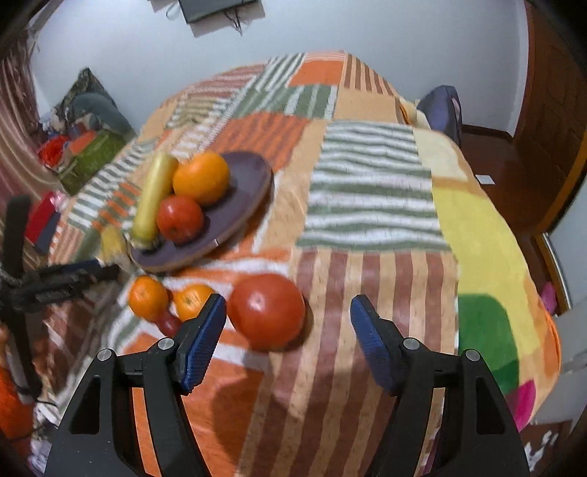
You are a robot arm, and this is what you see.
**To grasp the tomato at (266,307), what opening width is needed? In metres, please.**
About 0.043 m.

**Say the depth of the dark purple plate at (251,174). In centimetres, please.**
The dark purple plate at (251,174) sits about 24.6 cm away.

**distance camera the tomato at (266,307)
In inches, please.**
4.8 in, roughly.

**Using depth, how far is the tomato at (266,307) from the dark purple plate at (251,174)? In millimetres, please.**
It comes to 169 mm.

